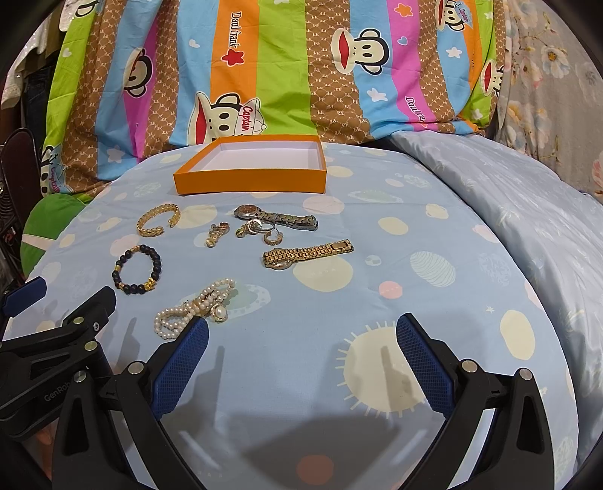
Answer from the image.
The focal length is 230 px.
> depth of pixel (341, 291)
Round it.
7 inches
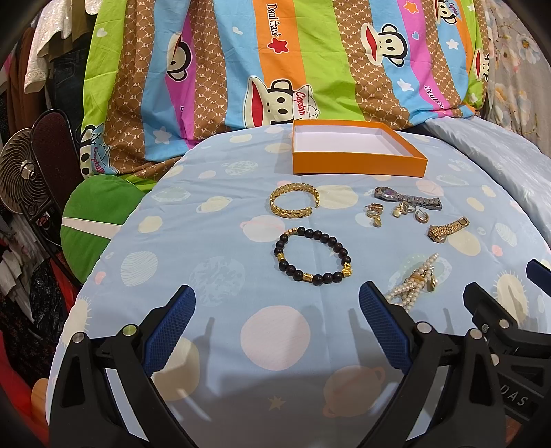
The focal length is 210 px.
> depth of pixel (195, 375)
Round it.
4 inches
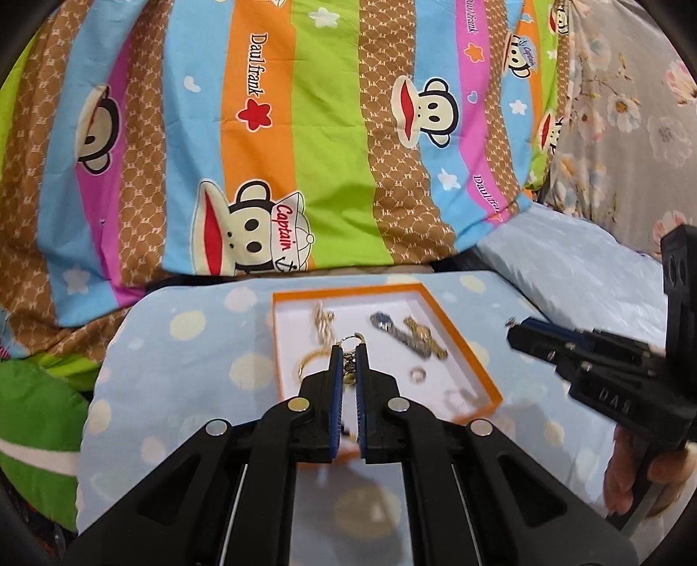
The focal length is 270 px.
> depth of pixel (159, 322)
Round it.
11 inches
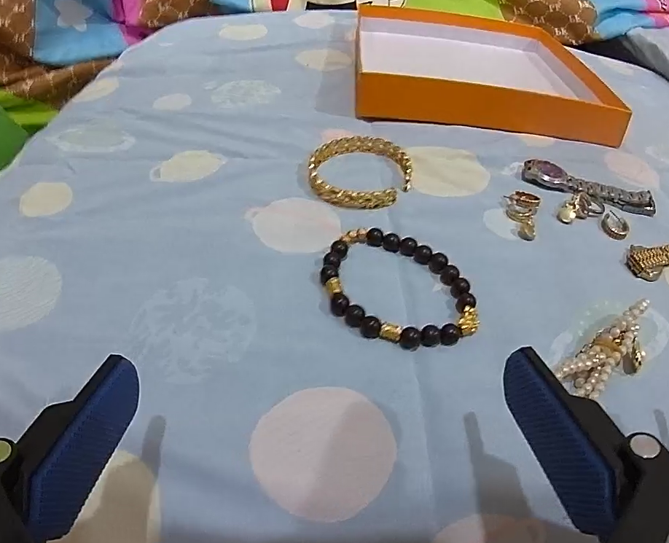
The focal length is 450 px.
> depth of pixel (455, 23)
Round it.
16 inches
